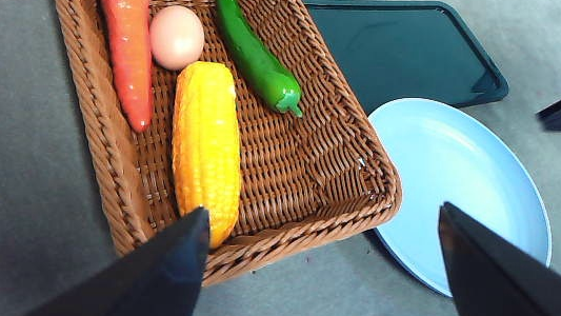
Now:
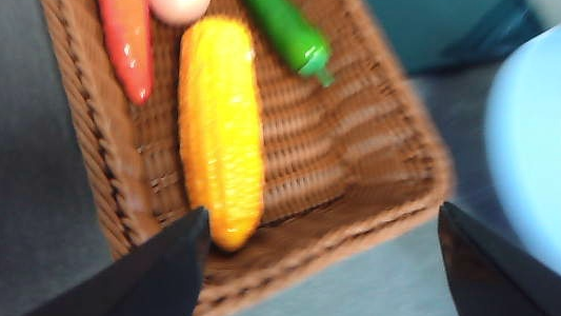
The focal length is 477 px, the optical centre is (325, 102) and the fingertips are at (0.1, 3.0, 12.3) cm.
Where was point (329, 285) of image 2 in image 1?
[300, 291]
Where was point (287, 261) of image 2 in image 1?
[255, 247]
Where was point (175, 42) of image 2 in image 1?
[172, 84]
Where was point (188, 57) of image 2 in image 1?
[182, 90]
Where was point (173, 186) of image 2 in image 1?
[165, 200]
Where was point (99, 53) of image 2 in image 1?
[109, 88]
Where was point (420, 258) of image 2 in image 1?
[378, 273]
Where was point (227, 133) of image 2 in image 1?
[211, 148]
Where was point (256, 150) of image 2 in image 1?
[235, 163]
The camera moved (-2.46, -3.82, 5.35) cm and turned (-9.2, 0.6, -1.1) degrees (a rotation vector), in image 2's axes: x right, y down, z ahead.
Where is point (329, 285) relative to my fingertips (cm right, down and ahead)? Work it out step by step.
Match in image 1: (300, 291)
Lens distortion: small
With the camera's turn undone = (300, 291) rotated by (9.2, -0.6, 1.1) degrees = (294, 207)
Disparity in y = 207 - 285 = -78 px
Pixels from centre = 207 - 102 = 105 px
Depth = (focal length * move down - pixels from centre * move ahead) / disparity = (477 * (-3.82) - 105 * 5.35) / (-78) = (-1822.14 - 561.75) / (-78) = -2383.89 / (-78) = 30.6 cm
Right of the camera = (x - centre x) * depth / focal length = (329 - 325) * 30.6 / 477 = 0.3 cm
Down from the camera = (y - centre y) * depth / focal length = (285 - 102) * 30.6 / 477 = 11.7 cm
From the fingertips = (right, down, depth) - fingertips = (0.3, 11.7, 30.6) - (0.1, 3.0, 12.3) = (0.2, 8.7, 18.3) cm
Would closing now pinch that exact spot? no
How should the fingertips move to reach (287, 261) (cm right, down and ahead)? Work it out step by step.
Match in image 1: (255, 247)
Lens distortion: small
With the camera's turn undone = (255, 247) rotated by (9.2, -0.6, 1.1) degrees = (250, 165)
Disparity in y = 165 - 261 = -96 px
Pixels from centre = 165 - 102 = 63 px
Depth = (focal length * move down - pixels from centre * move ahead) / disparity = (477 * (-3.82) - 63 * 5.35) / (-96) = (-1822.14 - 337.05) / (-96) = -2159.19 / (-96) = 22.5 cm
Right of the camera = (x - centre x) * depth / focal length = (287 - 325) * 22.5 / 477 = -1.8 cm
Down from the camera = (y - centre y) * depth / focal length = (261 - 102) * 22.5 / 477 = 7.5 cm
From the fingertips = (right, down, depth) - fingertips = (-1.8, 7.5, 22.5) - (0.1, 3.0, 12.3) = (-1.9, 4.5, 10.2) cm
Would closing now pinch that exact spot? no
